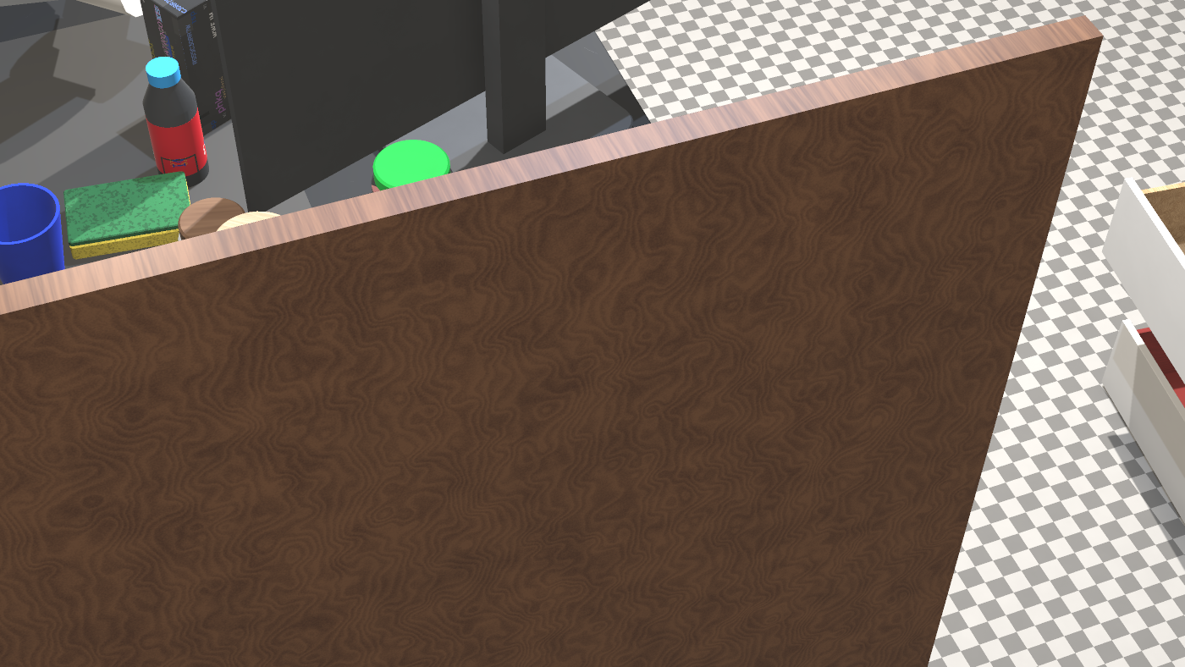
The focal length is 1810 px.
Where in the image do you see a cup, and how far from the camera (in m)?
[24, 223], 1.663 m

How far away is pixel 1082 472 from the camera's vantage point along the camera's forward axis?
273.5 cm

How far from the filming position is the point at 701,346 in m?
1.112

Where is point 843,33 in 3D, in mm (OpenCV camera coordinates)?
(475, -568, 3435)

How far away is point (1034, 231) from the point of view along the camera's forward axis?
1.155 metres

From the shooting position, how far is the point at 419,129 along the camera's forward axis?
71.07 inches

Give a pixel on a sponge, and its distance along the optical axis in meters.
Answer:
(125, 214), 1.699 meters

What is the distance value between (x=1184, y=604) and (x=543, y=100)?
134.5 centimetres

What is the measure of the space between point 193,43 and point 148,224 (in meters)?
0.183

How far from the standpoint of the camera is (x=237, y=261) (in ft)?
3.018

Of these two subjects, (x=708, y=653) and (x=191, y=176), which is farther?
(x=191, y=176)

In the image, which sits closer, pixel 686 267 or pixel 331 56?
pixel 686 267

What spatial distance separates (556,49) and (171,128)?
0.380 metres

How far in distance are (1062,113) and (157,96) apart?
91.6cm

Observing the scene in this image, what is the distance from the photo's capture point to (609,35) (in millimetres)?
3421

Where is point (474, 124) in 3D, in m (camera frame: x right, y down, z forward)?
(-0.118, -0.209, 1.812)

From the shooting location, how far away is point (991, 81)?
1.036 meters

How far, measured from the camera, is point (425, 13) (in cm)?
162.7

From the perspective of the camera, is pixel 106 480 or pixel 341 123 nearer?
pixel 106 480
